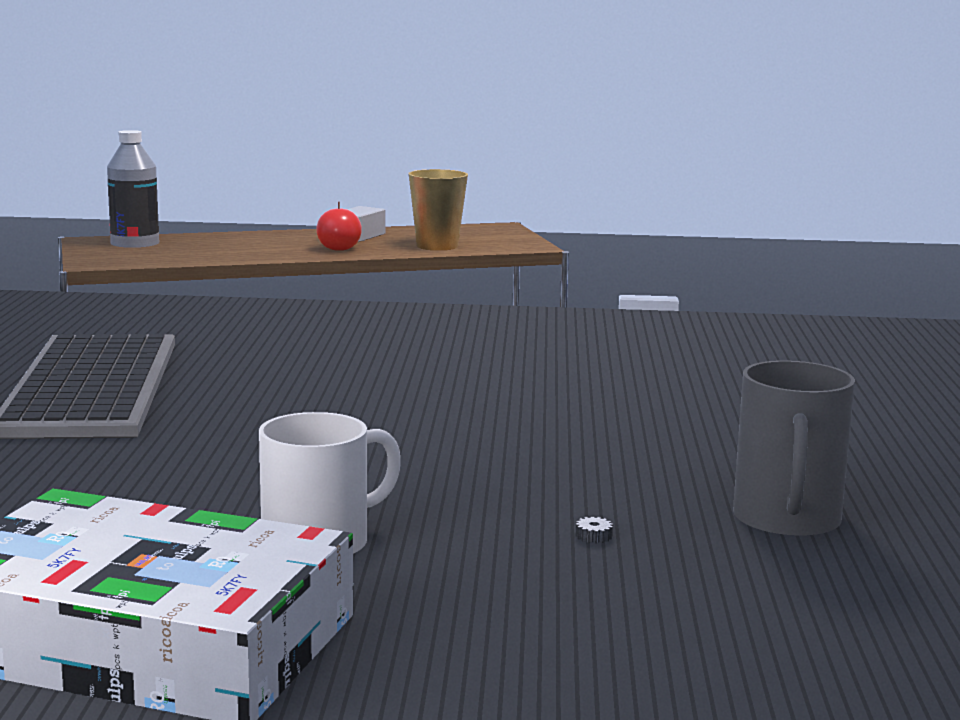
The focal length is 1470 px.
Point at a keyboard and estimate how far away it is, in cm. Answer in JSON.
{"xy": [87, 387], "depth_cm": 138.9}
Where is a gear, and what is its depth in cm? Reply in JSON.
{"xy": [594, 530], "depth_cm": 109.8}
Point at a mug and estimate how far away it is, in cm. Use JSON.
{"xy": [322, 471], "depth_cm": 104.0}
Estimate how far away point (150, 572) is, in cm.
89.3
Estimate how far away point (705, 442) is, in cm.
132.5
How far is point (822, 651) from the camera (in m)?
0.94
